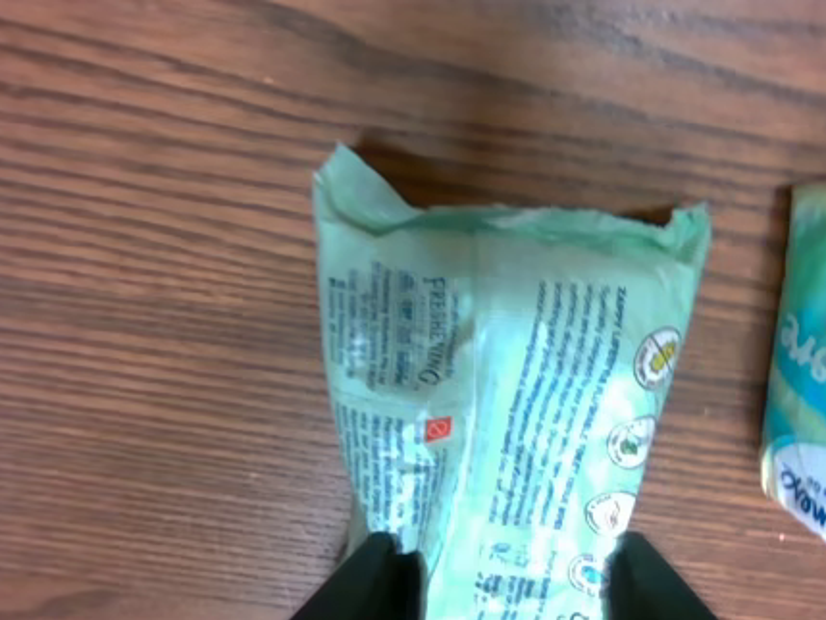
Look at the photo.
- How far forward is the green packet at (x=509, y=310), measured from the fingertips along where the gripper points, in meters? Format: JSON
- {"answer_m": 0.037}
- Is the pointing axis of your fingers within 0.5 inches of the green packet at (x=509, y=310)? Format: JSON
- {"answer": false}
